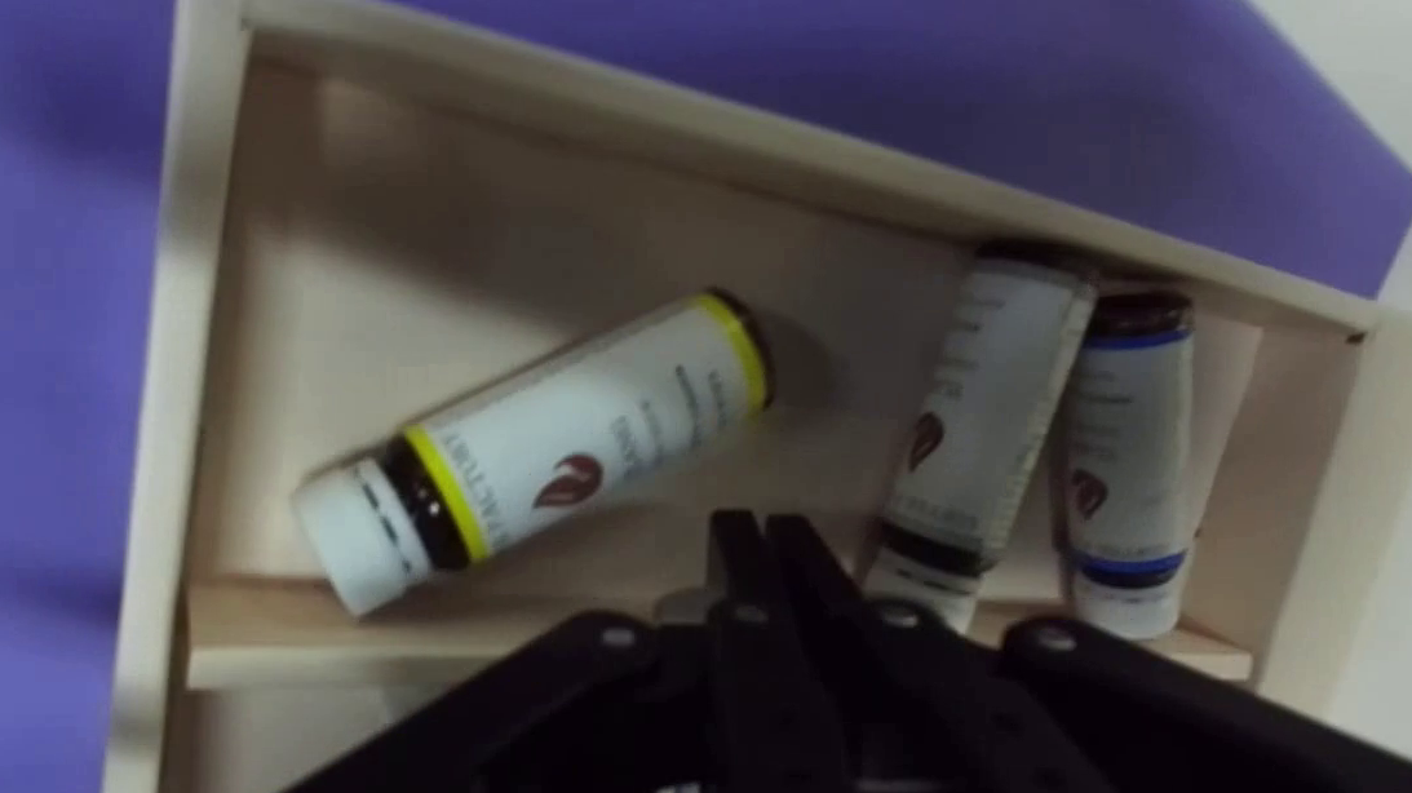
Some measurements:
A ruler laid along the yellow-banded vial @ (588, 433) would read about 8.2 centimetres.
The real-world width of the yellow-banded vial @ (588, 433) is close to 2.5 centimetres.
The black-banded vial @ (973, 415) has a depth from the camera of 18.7 centimetres.
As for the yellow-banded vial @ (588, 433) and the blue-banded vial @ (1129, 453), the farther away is the blue-banded vial.
